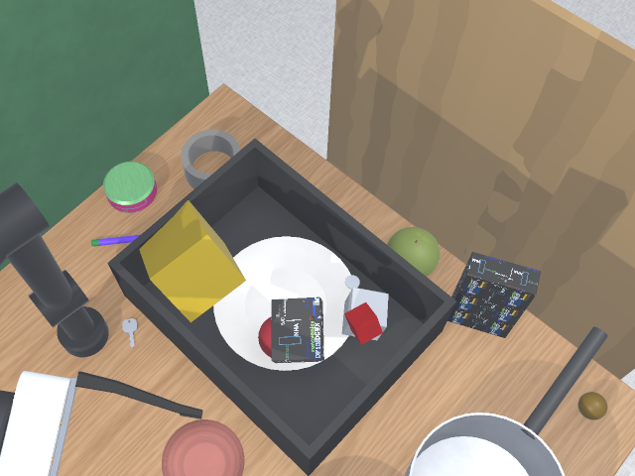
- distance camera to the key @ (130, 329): 1161 mm.
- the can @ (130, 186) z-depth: 1241 mm.
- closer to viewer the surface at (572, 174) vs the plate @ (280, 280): The plate @ (280, 280).
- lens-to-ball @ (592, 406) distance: 1090 mm.
